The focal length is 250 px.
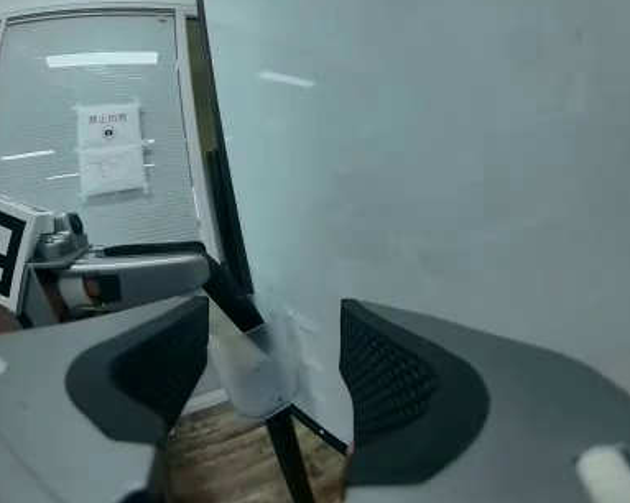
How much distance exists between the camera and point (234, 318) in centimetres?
19.6

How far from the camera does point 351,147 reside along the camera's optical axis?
0.424 ft

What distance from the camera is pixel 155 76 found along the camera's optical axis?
0.943 m

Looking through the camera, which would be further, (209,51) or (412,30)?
(209,51)

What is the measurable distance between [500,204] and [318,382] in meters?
0.209

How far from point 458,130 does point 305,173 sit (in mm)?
100

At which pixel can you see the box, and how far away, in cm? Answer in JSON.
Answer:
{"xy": [254, 365], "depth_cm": 20.6}

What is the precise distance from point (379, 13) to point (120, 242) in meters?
1.323

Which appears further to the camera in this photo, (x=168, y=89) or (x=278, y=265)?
(x=168, y=89)

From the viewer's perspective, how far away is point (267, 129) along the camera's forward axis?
179 millimetres

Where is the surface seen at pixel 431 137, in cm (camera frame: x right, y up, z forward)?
(5.2, 4.6, 9.7)

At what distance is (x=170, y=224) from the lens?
1124 mm

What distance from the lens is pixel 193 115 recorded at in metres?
1.102

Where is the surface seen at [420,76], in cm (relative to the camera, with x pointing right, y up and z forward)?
(4.9, 7.2, 8.8)

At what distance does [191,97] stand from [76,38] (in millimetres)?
795

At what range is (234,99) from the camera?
0.666 feet

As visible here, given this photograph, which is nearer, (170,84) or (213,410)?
(170,84)

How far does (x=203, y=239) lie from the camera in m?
1.224
